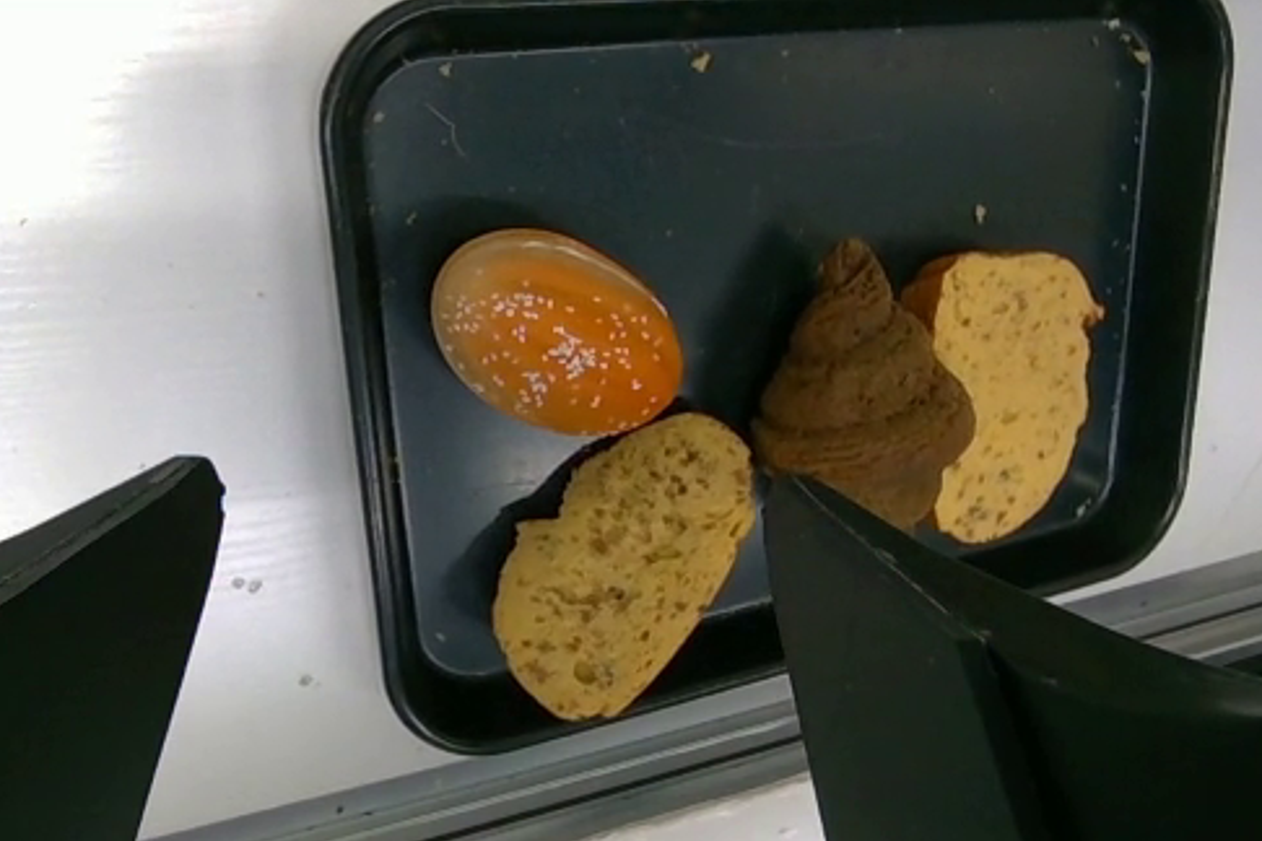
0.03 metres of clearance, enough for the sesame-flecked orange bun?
No
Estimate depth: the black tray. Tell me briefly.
It's about 0.34 metres away.
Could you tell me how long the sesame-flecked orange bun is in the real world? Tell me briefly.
0.08 metres or so.
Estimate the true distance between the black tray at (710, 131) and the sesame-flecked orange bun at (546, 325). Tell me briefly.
roughly 0.10 metres
